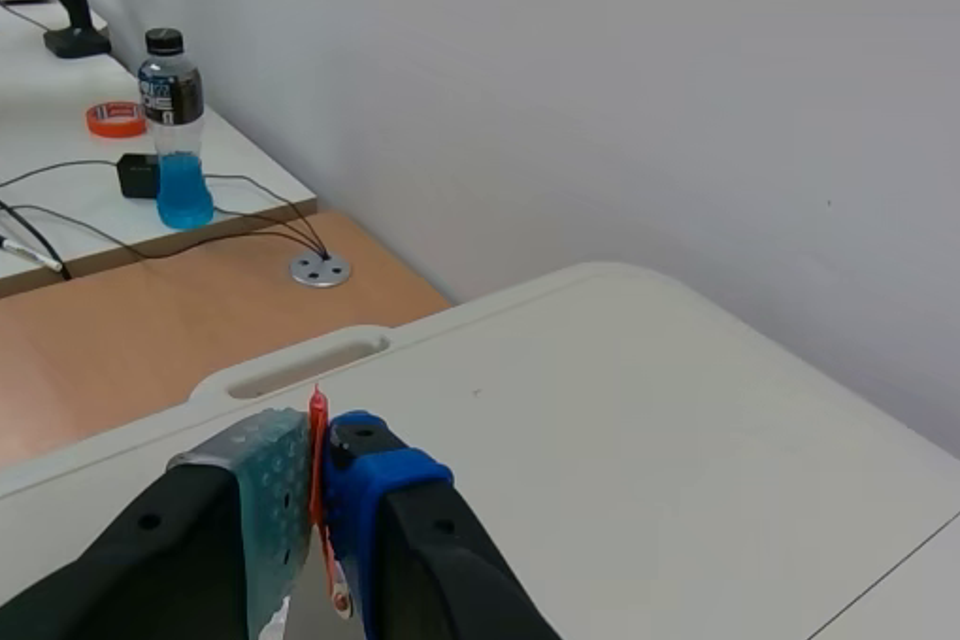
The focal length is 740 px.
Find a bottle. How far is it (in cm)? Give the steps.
Location: (172, 84)
Edges: (164, 30), (184, 227)
Size in the image = √((184 − 164)² + (227 − 30)²) = 198 px
Actual size ≈ 22.4 cm
Depth = focal length × actual size / size in the image = 740 × 22.4 / 198 = 83.7 cm
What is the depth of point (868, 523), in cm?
37.5
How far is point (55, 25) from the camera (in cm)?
141.4
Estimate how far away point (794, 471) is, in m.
0.398
